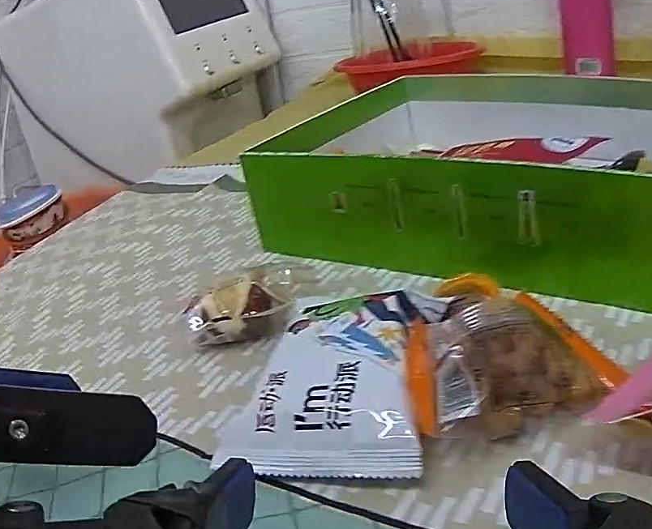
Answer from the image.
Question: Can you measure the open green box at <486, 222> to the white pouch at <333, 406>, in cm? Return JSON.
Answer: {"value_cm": 13}

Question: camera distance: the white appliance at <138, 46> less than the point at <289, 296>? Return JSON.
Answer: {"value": false}

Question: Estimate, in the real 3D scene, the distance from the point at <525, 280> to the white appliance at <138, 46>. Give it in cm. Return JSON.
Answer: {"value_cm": 66}

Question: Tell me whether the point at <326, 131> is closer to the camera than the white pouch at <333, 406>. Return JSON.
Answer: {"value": false}

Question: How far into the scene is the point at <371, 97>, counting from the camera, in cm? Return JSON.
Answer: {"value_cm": 48}

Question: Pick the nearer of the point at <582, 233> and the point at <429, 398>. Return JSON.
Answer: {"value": "point at <429, 398>"}

